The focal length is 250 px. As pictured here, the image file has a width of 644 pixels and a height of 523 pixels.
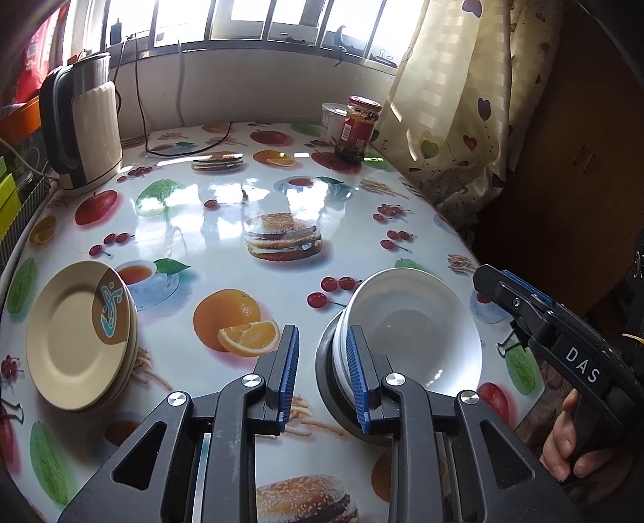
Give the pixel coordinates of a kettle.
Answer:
[88,124]

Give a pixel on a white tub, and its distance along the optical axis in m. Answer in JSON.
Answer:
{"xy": [331, 120], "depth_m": 0.465}

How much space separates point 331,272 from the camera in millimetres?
279

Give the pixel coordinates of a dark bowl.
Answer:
(326, 374)

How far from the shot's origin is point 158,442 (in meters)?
0.049

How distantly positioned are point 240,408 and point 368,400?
4.0 centimetres

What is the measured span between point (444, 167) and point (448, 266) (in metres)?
0.386

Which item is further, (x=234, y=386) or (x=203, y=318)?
(x=203, y=318)

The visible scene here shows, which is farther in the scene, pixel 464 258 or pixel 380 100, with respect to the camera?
pixel 380 100

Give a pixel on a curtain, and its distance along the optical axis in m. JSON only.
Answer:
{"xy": [442, 100], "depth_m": 0.441}

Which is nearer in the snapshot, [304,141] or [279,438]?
[279,438]

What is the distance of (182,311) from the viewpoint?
0.679 ft

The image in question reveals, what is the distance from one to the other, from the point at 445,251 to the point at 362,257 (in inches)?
6.10

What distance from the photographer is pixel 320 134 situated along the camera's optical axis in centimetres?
55.1

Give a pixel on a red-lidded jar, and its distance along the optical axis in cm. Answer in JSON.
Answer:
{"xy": [358, 128], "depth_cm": 41.2}

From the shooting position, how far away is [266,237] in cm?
29.0

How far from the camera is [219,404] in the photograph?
65mm

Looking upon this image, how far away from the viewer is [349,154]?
0.459 metres

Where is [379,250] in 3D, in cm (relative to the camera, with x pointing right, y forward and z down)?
(7.8, 32.0, -2.5)

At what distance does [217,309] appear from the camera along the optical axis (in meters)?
0.219

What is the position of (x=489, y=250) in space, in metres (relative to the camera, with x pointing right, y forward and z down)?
(0.721, 0.872, -0.083)

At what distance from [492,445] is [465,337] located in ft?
0.396
